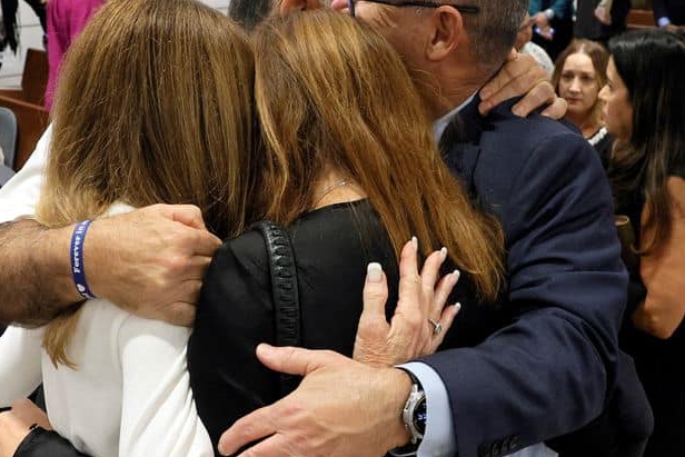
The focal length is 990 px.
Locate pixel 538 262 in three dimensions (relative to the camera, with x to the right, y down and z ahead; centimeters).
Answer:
(23, 4, 120)

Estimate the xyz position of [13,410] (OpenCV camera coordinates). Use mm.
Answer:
(-444, 246, 1300)

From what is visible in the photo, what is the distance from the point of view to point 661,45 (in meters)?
2.22

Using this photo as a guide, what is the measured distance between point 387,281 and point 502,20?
0.54m

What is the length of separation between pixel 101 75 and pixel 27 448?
0.45m

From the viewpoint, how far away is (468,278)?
1124mm

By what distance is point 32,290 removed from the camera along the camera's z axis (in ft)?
3.46

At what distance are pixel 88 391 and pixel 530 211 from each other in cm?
57

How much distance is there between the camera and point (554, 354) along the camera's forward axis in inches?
42.7

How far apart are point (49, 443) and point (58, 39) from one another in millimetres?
4275

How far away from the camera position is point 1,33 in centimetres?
579

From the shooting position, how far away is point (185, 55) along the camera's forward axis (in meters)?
1.07

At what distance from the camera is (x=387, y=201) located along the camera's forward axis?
41.0 inches

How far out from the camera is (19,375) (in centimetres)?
122

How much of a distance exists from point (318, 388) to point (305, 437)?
0.05 meters

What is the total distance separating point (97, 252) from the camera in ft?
3.27

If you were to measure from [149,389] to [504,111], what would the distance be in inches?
26.2

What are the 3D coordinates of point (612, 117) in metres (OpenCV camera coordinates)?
(0.61, -0.25, 2.30)
